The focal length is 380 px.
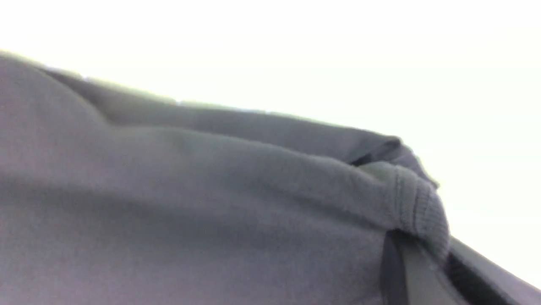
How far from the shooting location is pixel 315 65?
192 mm

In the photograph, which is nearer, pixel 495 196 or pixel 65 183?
pixel 65 183

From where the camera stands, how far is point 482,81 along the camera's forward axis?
0.190m

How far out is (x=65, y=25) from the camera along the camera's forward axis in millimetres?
193

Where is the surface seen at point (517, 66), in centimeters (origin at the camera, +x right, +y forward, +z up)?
(11.7, 18.8, 4.5)

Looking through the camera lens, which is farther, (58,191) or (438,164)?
(438,164)

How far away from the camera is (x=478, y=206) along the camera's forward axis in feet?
0.656

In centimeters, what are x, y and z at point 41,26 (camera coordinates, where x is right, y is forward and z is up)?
(-11.9, 19.3, 6.7)

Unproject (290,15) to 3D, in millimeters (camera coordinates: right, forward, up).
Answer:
(6, 188, 70)

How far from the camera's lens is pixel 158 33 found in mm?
192

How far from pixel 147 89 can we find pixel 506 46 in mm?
178

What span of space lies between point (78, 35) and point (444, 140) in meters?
0.192

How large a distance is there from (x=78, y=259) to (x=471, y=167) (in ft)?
0.635

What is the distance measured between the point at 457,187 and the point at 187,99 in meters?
0.146

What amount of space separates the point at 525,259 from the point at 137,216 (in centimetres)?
19.8

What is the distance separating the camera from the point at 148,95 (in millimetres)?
194

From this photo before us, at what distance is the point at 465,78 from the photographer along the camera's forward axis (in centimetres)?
19.0

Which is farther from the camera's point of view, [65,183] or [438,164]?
[438,164]

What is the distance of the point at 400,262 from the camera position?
9.2cm

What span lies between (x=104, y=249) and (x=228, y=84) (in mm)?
97

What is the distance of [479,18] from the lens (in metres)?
0.185
